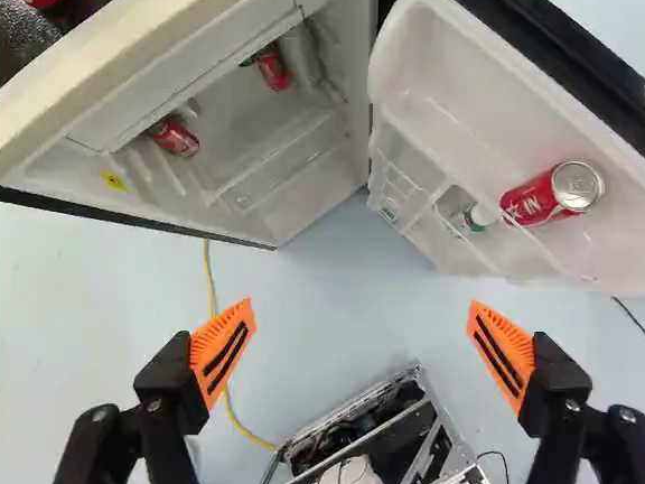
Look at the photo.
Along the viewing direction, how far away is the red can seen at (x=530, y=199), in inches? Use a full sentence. Seen from the camera, the red can seen at (x=530, y=199) lies at a depth of 11.6 in.
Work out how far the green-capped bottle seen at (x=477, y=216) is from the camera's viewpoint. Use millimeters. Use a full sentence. The estimated depth of the green-capped bottle seen at (x=477, y=216) from the camera is 428 mm.
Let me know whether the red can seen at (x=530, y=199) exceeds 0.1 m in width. no
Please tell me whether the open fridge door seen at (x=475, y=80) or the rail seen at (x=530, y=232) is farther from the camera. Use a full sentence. Between the open fridge door seen at (x=475, y=80) and the rail seen at (x=530, y=232), the object deeper in the scene is the rail.
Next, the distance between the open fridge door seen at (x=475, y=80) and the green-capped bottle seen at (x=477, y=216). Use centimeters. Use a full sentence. Measured point to point, the open fridge door seen at (x=475, y=80) and the green-capped bottle seen at (x=477, y=216) are 20.4 cm apart.
